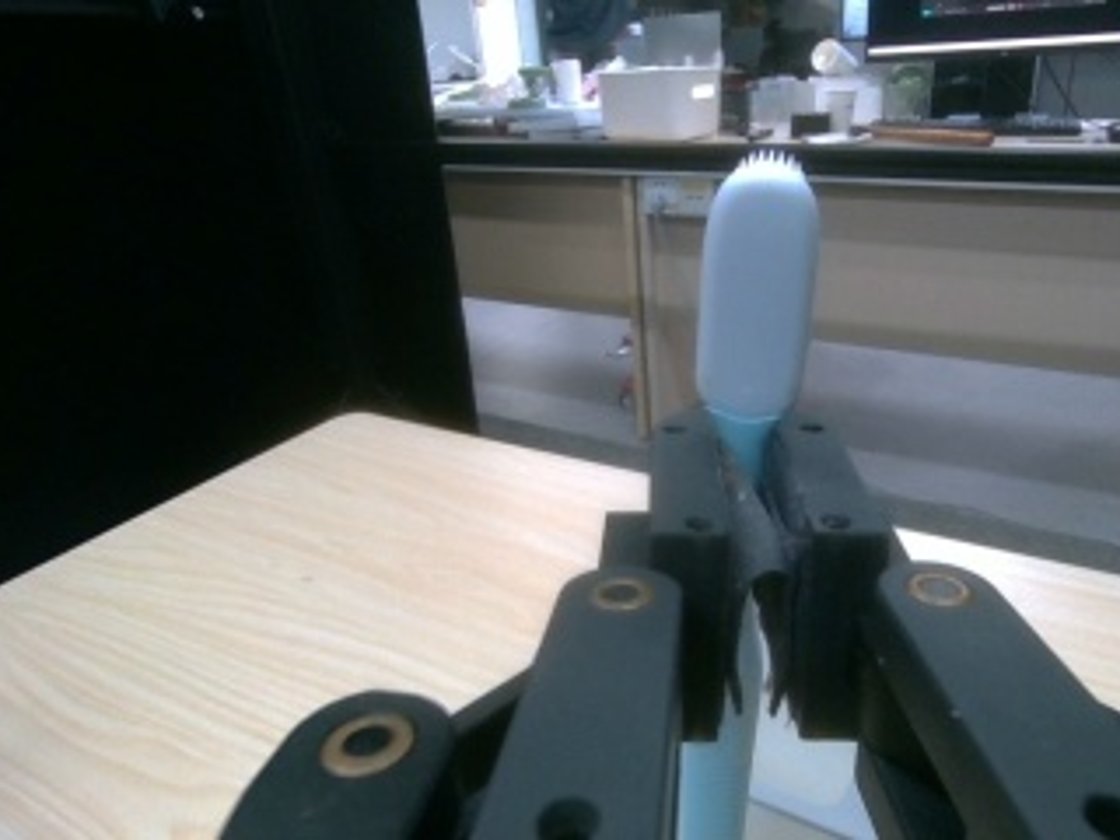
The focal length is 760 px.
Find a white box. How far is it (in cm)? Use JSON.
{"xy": [659, 99], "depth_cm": 152.5}
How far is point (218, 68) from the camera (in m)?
1.222
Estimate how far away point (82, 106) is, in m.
1.058
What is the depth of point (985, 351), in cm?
148.8
